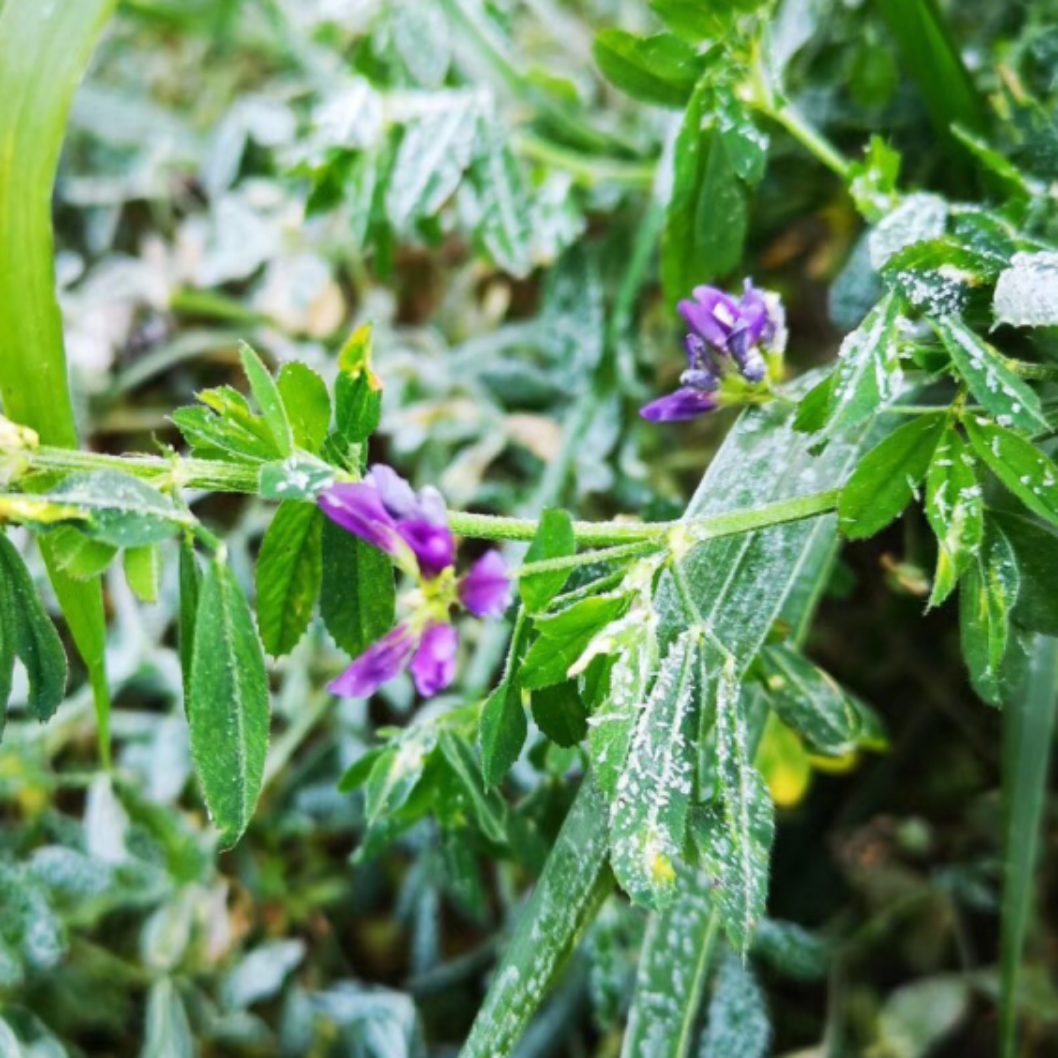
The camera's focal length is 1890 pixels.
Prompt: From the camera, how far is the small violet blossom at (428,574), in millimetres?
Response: Depth: 169 mm.

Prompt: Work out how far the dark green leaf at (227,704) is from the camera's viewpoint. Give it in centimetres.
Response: 15.8 cm.

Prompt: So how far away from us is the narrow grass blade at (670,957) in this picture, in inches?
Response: It's roughly 7.2 in from the lens.

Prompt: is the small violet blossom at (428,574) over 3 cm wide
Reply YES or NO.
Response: NO.

